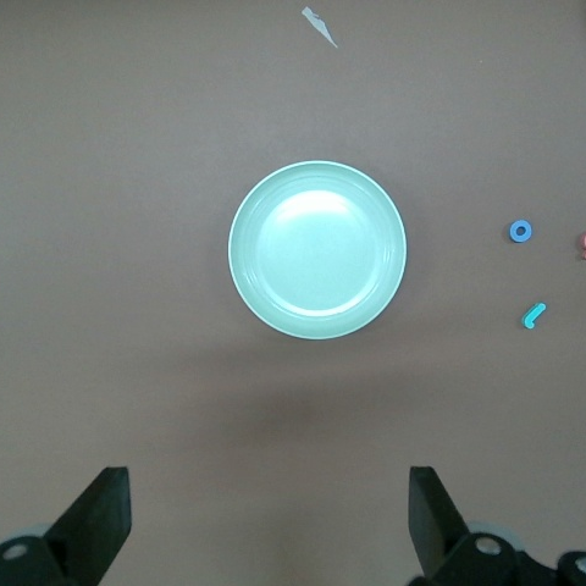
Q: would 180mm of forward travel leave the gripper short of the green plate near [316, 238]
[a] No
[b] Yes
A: b
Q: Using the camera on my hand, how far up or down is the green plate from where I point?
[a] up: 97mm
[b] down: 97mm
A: a
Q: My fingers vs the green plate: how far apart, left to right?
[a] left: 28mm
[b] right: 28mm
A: b
